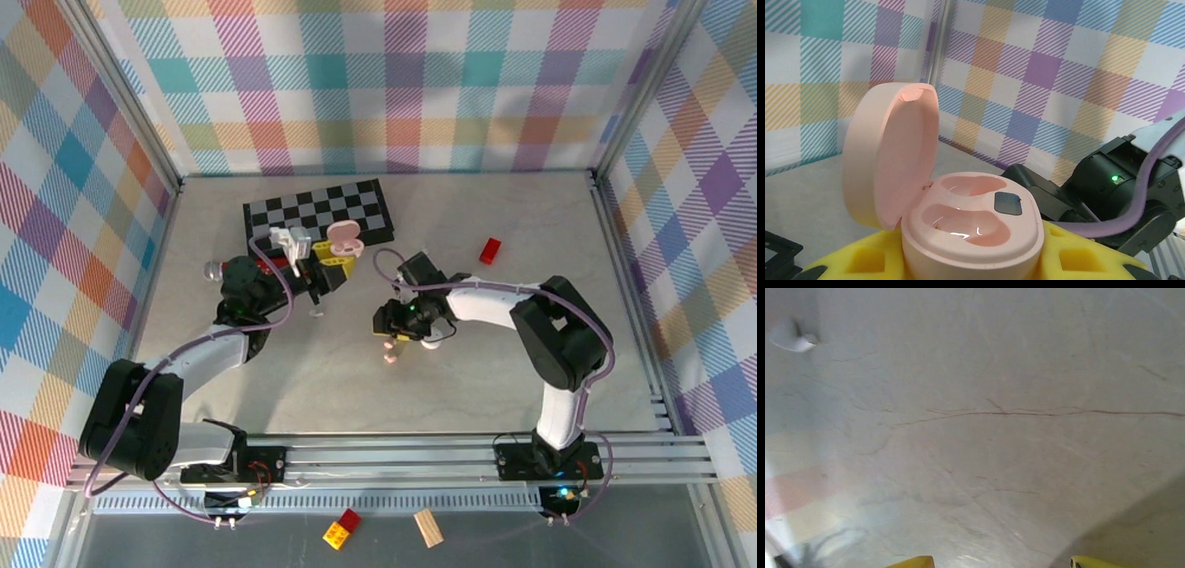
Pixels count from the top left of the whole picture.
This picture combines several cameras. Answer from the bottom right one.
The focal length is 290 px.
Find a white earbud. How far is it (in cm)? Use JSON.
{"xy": [794, 337], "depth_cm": 15.9}
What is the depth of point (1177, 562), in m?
0.076
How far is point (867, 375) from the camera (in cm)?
13.5
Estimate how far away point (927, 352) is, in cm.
10.7
